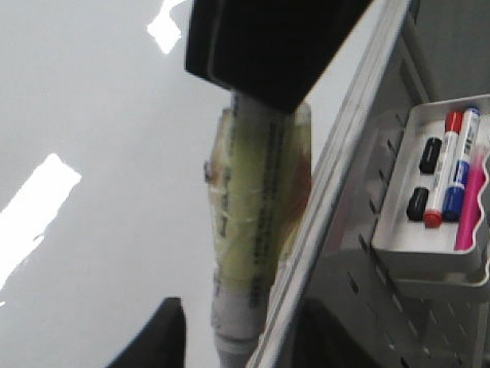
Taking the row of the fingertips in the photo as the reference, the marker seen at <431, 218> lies above it.
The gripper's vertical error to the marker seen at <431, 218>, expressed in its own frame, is 11cm down.
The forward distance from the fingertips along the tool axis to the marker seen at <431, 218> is 32cm.
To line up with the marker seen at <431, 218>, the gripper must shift right.
